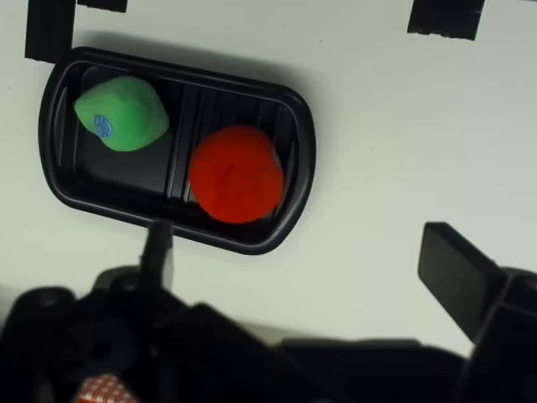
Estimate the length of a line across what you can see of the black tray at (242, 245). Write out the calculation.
True span ≈ 25.6 cm
Edge pixels: (38, 123), (313, 180)
Span in pixels = √((313 − 38)² + (180 − 123)²) = 281 px
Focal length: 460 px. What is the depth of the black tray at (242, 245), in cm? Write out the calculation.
Distance from the camera = focal length × true span / span in pixels = 460 × 25.6 / 281 = 41.9 cm
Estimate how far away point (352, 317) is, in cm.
43.3
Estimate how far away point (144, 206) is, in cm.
44.4
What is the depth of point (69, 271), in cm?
49.8
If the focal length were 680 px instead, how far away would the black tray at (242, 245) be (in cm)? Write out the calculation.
Distance from the camera = focal length × true span / span in pixels = 680 × 25.6 / 281 = 62.0 cm
